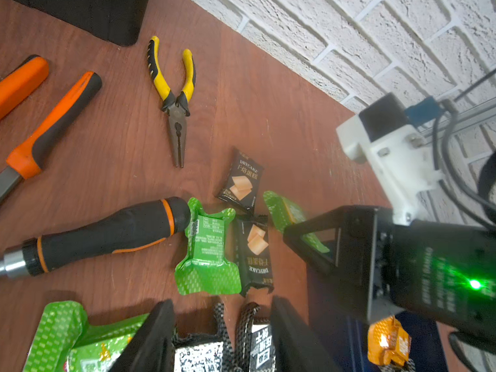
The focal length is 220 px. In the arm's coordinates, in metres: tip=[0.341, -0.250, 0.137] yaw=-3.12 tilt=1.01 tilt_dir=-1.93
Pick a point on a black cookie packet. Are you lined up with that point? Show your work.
Black cookie packet: pixel (251, 227)
Spot straight below the gripper: (152, 297)
Gap right in the picture ≈ 0.100 m
Gap up in the picture ≈ 0.067 m
Picture right, in the arm's axes = (cos(yaw), sin(yaw)) = (cos(-3.12), sin(-3.12)) = (-1.000, -0.022)
Picture up, in the arm's axes = (-sin(yaw), cos(yaw)) = (0.022, -1.000)
Move = gap right × picture right + gap up × picture up = 0.100 × (-1.000, -0.022) + 0.067 × (0.022, -1.000) = (-0.099, -0.069) m
New position = tip + move = (0.341, -0.250) + (-0.099, -0.069) = (0.242, -0.319) m
Length of the move = √((-0.099)² + (-0.069)²) = 0.121 m
Lined up (within 0.02 m)? 0.121 ≥ 0.02, so no
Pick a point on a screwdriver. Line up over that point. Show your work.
Screwdriver: pixel (141, 225)
Spot straight below the gripper: (152, 297)
Gap right in the picture ≈ -0.024 m
Gap up in the picture ≈ 0.050 m
Picture right, in the arm's axes = (cos(yaw), sin(yaw)) = (cos(-3.12), sin(-3.12)) = (-1.000, -0.022)
Picture up, in the arm's axes = (-sin(yaw), cos(yaw)) = (0.022, -1.000)
Move = gap right × picture right + gap up × picture up = -0.024 × (-1.000, -0.022) + 0.050 × (0.022, -1.000) = (0.025, -0.049) m
New position = tip + move = (0.341, -0.250) + (0.025, -0.049) = (0.366, -0.299) m
Length of the move = √(0.025² + (-0.049)²) = 0.055 m
Lined up to begin with (within 0.02 m)? 0.055 ≥ 0.02, so no
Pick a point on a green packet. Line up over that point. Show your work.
Green packet: pixel (206, 271)
Spot straight below the gripper: (152, 297)
Gap right in the picture ≈ 0.041 m
Gap up in the picture ≈ 0.020 m
Picture right, in the arm's axes = (cos(yaw), sin(yaw)) = (cos(-3.12), sin(-3.12)) = (-1.000, -0.022)
Picture up, in the arm's axes = (-sin(yaw), cos(yaw)) = (0.022, -1.000)
Move = gap right × picture right + gap up × picture up = 0.041 × (-1.000, -0.022) + 0.020 × (0.022, -1.000) = (-0.041, -0.021) m
New position = tip + move = (0.341, -0.250) + (-0.041, -0.021) = (0.300, -0.271) m
Length of the move = √((-0.041)² + (-0.021)²) = 0.046 m
Lined up to begin with (within 0.02 m)? 0.046 ≥ 0.02, so no
